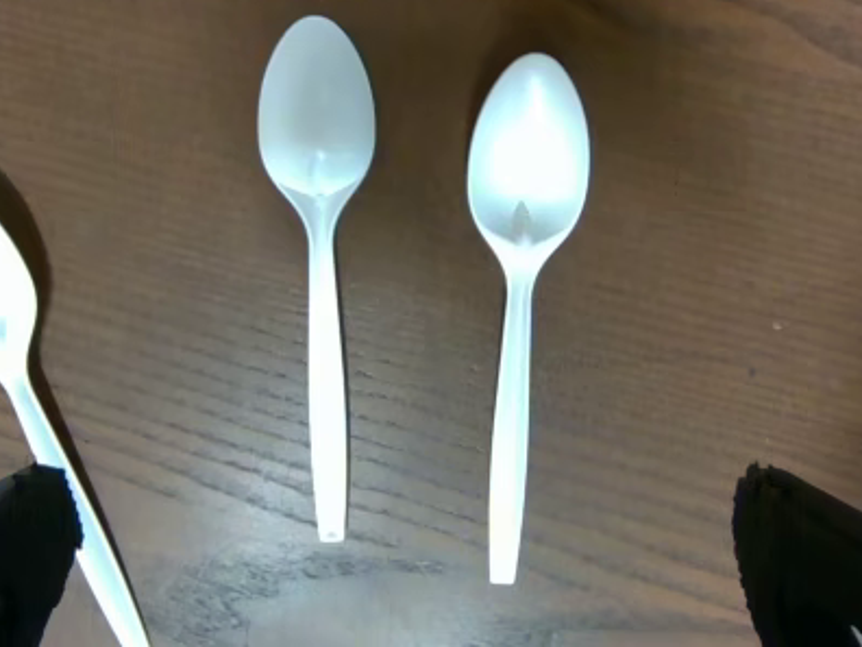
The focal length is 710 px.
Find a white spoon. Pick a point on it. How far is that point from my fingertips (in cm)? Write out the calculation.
Where the fingertips would meet: at (387, 507), depth ≈ 9.5 cm
White spoon: at (314, 94), depth ≈ 22.3 cm
Ahead = object depth - fingertip depth = 22.3 - 9.5 = 12.8 cm
Right of the fingertips ≈ -2.4 cm
Down from the fingertips ≈ -8.5 cm
Distance = sqrt(ahead^2 + right^2 + down^2) = sqrt(12.8^2 + (-2.4)^2 + (-8.5)^2) = 15.6 cm
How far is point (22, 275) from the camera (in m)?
0.224
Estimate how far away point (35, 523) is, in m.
0.088
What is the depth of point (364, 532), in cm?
23.3
